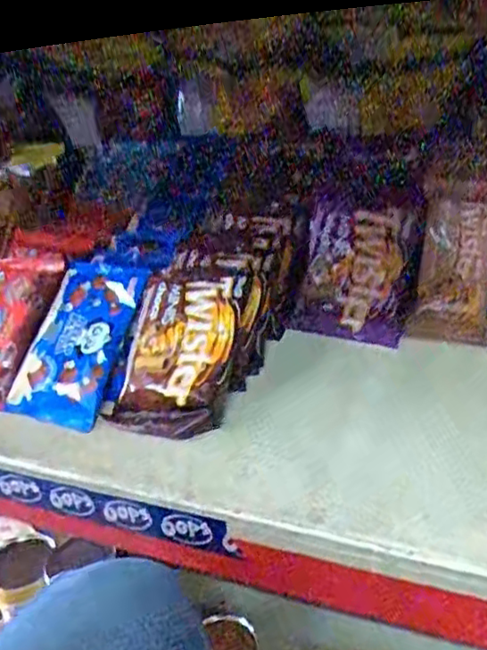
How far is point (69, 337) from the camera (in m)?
0.537
